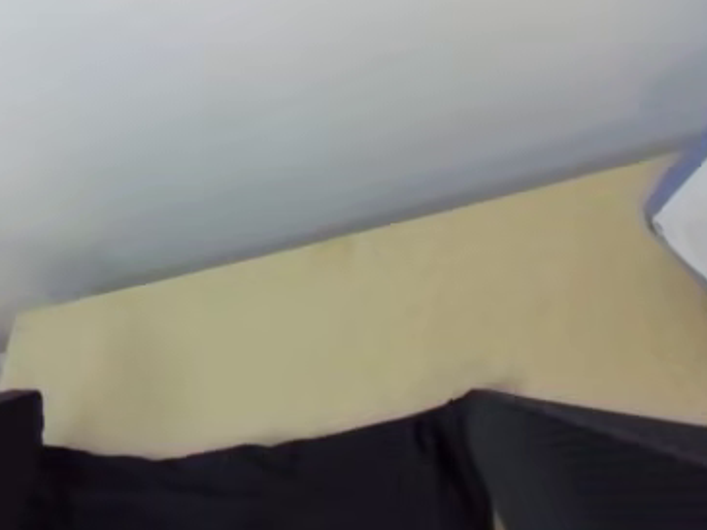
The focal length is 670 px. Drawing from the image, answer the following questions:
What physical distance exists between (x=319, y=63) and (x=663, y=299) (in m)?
0.329

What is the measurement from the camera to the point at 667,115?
0.547 metres

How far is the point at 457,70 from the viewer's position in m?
0.534

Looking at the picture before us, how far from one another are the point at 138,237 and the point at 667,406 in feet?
2.115

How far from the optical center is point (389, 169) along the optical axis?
2.166 ft

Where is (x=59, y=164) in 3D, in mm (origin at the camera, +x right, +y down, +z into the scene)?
(-322, -111, 679)

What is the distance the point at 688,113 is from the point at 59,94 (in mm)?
588

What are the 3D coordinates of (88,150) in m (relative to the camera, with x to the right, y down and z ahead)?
(-0.277, -0.120, 0.655)

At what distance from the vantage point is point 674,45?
18.79 inches

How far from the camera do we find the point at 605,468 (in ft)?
0.239

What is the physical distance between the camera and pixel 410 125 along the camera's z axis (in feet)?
1.962

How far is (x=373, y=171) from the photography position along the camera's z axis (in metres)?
0.662

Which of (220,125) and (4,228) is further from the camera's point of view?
(4,228)

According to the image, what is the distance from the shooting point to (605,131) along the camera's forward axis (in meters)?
0.576

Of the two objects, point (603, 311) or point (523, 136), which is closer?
point (603, 311)

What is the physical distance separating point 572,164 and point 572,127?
0.186 feet

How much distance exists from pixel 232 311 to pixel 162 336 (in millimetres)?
105

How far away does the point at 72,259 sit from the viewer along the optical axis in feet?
2.881

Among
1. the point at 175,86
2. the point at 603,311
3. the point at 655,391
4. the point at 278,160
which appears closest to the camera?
the point at 655,391

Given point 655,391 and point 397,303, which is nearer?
point 655,391

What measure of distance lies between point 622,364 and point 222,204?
1.543ft

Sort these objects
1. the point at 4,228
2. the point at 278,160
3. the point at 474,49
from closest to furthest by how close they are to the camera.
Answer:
the point at 474,49
the point at 278,160
the point at 4,228

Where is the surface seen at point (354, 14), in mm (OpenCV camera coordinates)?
(4, -192, 490)
